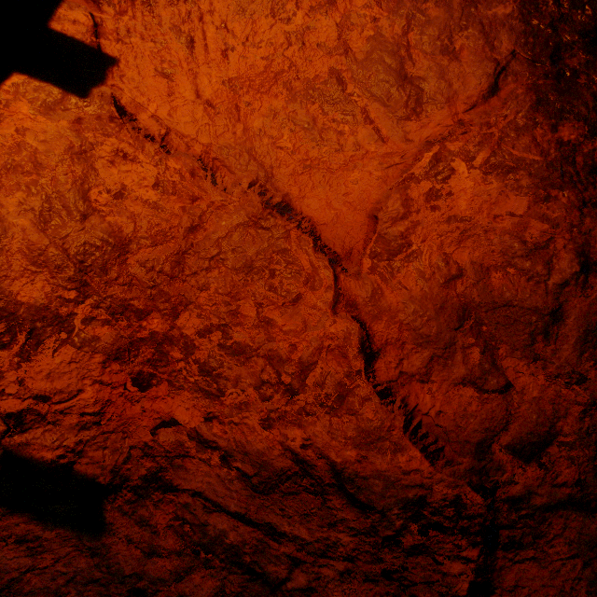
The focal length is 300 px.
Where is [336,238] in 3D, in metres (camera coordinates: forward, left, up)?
(1.33, -0.17, 0.27)

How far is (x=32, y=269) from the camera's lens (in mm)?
1155

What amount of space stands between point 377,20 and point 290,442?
2.04 metres

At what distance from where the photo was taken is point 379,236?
1271 mm

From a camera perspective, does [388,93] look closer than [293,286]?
No

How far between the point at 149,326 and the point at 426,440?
1217 millimetres

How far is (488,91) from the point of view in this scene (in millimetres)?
1355

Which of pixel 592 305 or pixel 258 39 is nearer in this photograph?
pixel 592 305

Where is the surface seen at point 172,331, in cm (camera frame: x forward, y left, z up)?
(131, 55, -15)

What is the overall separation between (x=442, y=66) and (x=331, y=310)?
4.19 ft

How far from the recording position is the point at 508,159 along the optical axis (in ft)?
4.25

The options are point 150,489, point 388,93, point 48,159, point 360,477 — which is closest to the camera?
point 360,477

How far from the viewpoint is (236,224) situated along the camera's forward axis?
1.38m

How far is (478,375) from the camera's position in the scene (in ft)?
3.74

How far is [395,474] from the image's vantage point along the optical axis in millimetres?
1102

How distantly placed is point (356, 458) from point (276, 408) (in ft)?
1.17

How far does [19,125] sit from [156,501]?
65.7 inches

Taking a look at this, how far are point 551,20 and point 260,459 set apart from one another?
2.37 m

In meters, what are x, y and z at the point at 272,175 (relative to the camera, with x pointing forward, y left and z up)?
(1.44, 0.12, 0.59)

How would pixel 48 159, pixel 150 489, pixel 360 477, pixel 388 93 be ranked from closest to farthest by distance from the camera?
pixel 360 477 < pixel 48 159 < pixel 150 489 < pixel 388 93

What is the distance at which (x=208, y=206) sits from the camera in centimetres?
140

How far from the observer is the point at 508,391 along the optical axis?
3.77 feet

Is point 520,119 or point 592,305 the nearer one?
point 592,305
